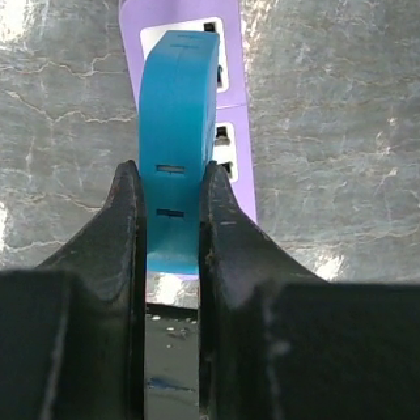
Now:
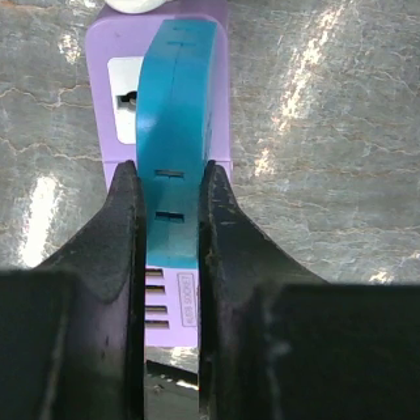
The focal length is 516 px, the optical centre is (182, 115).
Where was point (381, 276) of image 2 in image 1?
[368, 197]
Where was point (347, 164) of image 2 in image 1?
[335, 99]
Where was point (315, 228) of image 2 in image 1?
[313, 159]
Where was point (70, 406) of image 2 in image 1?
on the gripper
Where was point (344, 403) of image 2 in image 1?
on the gripper
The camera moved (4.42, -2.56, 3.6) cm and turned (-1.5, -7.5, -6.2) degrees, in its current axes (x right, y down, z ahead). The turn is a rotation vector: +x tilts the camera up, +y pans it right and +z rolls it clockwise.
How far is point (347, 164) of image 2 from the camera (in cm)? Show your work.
Match in image 1: (335, 99)
Lens distortion: small
Corrected for the turn = (335, 99) rotated by (1.5, 7.5, 6.2) degrees = (414, 106)
Parallax in x = 414 − 347 = 67 px
Pixels from centre = 414 − 182 = 232 px
Depth = (focal length × move right − pixels from centre × move ahead) / parallax = (516 × 4.42 − 232 × 3.6) / 67 = (2280.72 − 835.2) / 67 = 1445.52 / 67 = 21.6 cm
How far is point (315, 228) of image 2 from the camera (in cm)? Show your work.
Match in image 1: (313, 159)
Lens distortion: small
Corrected for the turn = (313, 159) rotated by (1.5, 7.5, 6.2) degrees = (382, 165)
Parallax in x = 382 − 315 = 67 px
Pixels from centre = 382 − 182 = 200 px
Depth = (focal length × move right − pixels from centre × move ahead) / parallax = (516 × 4.42 − 200 × 3.6) / 67 = (2280.72 − 720) / 67 = 1560.72 / 67 = 23.3 cm
